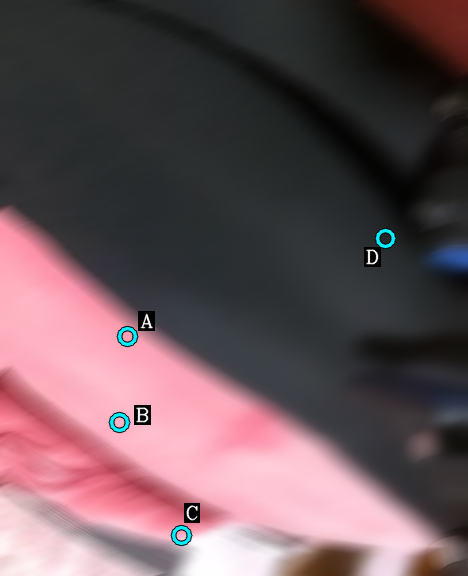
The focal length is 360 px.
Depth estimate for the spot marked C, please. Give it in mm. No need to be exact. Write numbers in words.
nine hundred sixty-five millimetres
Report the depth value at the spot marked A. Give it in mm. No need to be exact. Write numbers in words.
two hundred fifty-nine millimetres
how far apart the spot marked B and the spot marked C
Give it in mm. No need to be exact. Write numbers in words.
seven hundred sixty-eight millimetres
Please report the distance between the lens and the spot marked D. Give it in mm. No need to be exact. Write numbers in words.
ninety-two millimetres
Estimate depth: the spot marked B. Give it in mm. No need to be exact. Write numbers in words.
four hundred ninety-three millimetres
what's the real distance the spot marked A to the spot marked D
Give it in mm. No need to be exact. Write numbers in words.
two hundred twelve millimetres
